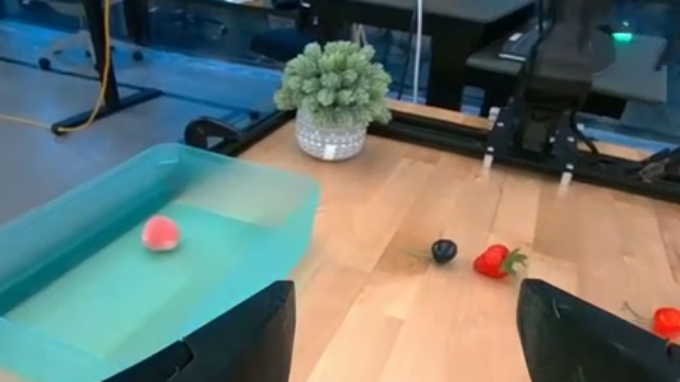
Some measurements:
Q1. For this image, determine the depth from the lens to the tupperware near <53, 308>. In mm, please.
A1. 392 mm.

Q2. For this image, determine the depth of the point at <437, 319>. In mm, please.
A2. 409 mm.

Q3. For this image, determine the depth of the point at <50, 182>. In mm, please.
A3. 2525 mm.

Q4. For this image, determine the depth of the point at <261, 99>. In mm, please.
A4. 3526 mm.

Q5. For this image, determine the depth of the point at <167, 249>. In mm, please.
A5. 466 mm.

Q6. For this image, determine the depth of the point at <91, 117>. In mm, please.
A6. 3187 mm.

